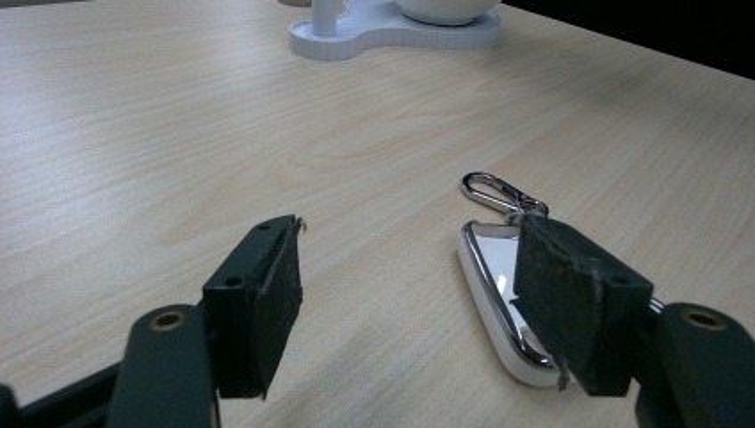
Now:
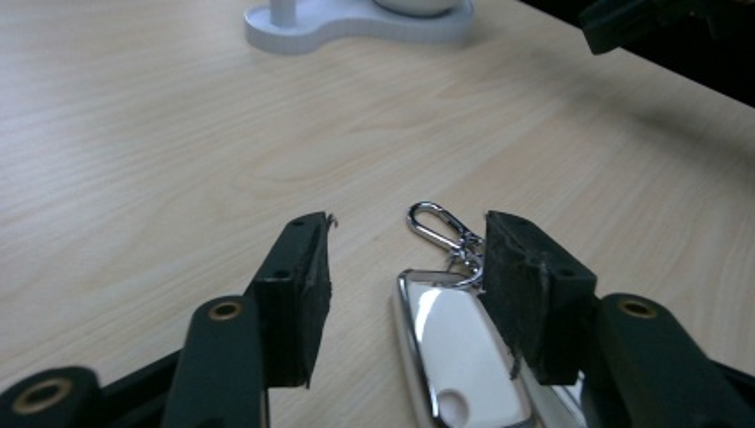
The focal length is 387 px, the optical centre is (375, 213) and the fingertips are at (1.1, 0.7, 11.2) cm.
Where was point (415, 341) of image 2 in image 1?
[489, 282]
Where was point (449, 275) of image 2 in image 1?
[511, 228]
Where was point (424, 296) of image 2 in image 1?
[491, 246]
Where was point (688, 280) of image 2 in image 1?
out of view
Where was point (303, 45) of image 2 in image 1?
[344, 52]
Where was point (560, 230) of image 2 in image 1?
[614, 198]
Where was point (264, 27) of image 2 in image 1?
[308, 37]
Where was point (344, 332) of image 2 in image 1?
[413, 282]
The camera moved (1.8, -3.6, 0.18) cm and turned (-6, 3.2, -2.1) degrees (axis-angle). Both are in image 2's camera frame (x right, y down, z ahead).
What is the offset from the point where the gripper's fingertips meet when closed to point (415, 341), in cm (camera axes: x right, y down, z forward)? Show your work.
In image 1: (489, 282)
Lens distortion: small
Corrected for the turn = (489, 282) rotated by (6, -3.2, 2.1) degrees = (463, 244)
Parallax in y = 244 - 341 = -97 px
Pixels from centre = 244 - 213 = 31 px
Depth = (focal length * move down - pixels from centre * move ahead) / parallax = (387 * (-3.6) - 31 * 0.18) / (-97) = (-1393.2 - 5.58) / (-97) = -1398.78 / (-97) = 14.4 cm
Right of the camera = (x - centre x) * depth / focal length = (415 - 375) * 14.4 / 387 = 1.5 cm
Down from the camera = (y - centre y) * depth / focal length = (341 - 213) * 14.4 / 387 = 4.8 cm
Offset = (right, down, depth) - fingertips = (1.5, 4.8, 14.4) - (1.1, 0.7, 11.2) = (0.4, 4.1, 3.2) cm
Is that point where the fingertips would close? no
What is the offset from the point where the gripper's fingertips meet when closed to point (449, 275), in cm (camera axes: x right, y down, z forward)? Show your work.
In image 1: (511, 228)
Lens distortion: small
Corrected for the turn = (511, 228) rotated by (6, -3.2, 2.1) degrees = (487, 192)
Parallax in y = 192 - 275 = -83 px
Pixels from centre = 192 - 213 = -21 px
Depth = (focal length * move down - pixels from centre * move ahead) / parallax = (387 * (-3.6) - (-21) * 0.18) / (-83) = (-1393.2 - (-3.78)) / (-83) = -1389.42 / (-83) = 16.7 cm
Right of the camera = (x - centre x) * depth / focal length = (449 - 375) * 16.7 / 387 = 3.2 cm
Down from the camera = (y - centre y) * depth / focal length = (275 - 213) * 16.7 / 387 = 2.7 cm
Offset = (right, down, depth) - fingertips = (3.2, 2.7, 16.7) - (1.1, 0.7, 11.2) = (2.1, 2.0, 5.5) cm
Is that point where the fingertips would close? no
